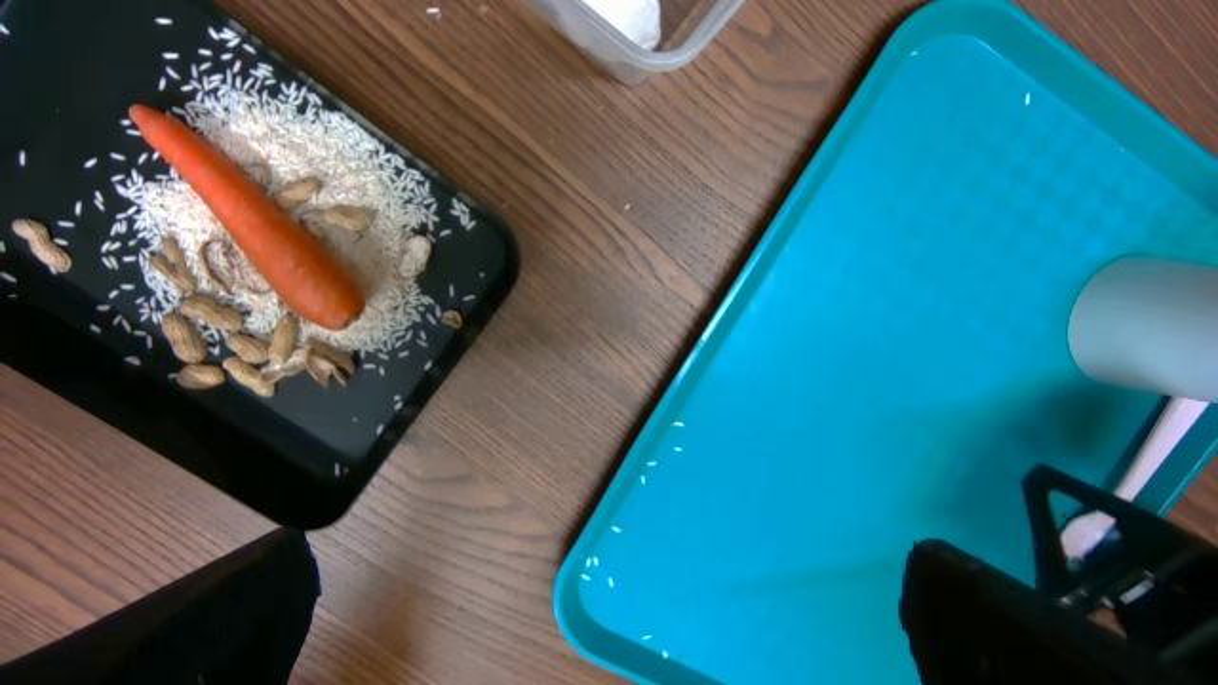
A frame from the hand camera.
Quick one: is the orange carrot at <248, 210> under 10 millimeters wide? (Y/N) N.
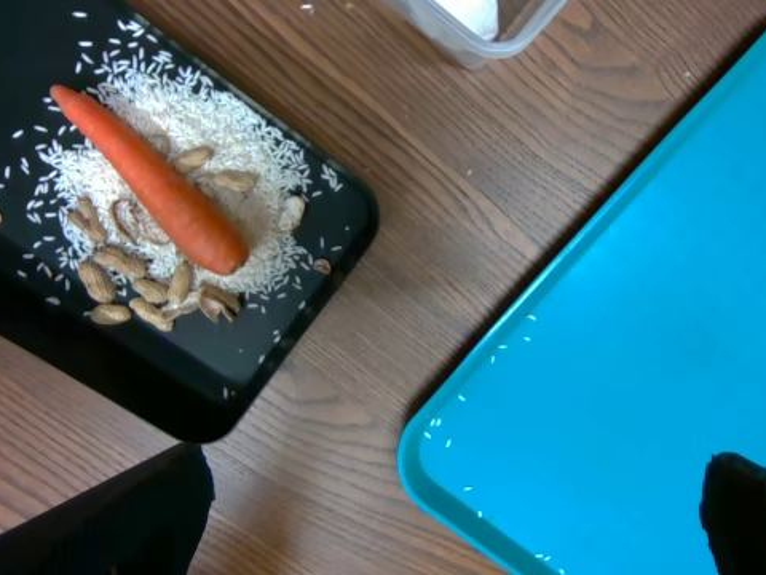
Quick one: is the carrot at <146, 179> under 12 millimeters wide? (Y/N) N.
